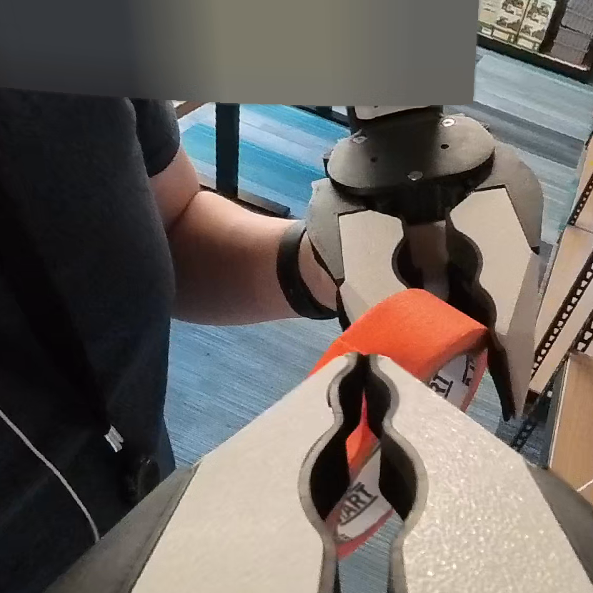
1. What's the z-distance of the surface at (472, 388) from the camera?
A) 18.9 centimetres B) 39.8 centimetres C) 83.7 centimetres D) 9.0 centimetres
A
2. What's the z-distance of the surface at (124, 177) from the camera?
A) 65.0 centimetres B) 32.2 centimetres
B
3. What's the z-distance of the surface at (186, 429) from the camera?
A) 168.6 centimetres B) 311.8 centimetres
A
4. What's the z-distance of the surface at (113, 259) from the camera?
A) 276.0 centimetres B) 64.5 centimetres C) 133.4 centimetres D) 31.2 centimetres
D
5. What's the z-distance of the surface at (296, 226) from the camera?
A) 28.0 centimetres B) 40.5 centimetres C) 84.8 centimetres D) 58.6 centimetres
B
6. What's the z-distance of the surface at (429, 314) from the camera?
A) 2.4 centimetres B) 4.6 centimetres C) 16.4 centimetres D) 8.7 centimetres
C
